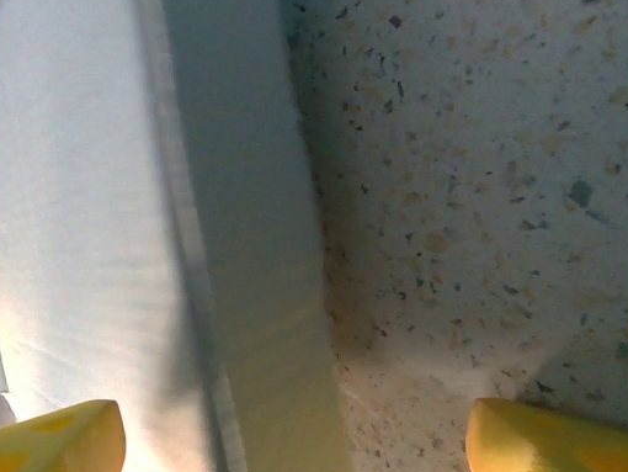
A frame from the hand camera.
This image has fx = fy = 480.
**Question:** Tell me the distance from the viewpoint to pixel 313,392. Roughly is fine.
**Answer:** Approximately 10 centimeters.

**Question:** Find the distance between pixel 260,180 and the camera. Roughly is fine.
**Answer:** Approximately 9 centimeters.

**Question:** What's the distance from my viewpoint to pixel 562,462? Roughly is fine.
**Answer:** Approximately 7 centimeters.

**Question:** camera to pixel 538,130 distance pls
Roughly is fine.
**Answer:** Approximately 8 centimeters.

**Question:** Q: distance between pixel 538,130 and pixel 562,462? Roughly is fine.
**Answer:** Approximately 5 centimeters.

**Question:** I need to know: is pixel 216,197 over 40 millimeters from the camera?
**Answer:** Yes.

